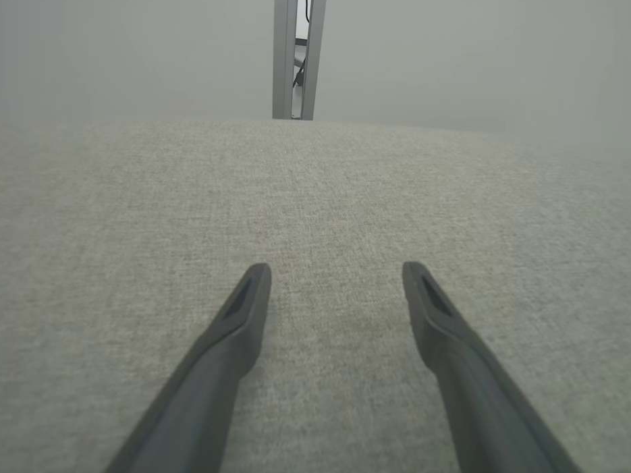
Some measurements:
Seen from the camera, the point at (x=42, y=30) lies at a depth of 453 mm.
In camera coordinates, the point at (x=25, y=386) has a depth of 88 mm.
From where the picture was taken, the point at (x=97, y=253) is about 127 mm away.
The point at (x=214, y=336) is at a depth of 75 mm.
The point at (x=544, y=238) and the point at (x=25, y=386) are 211 mm apart.
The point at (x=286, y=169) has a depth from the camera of 194 mm.
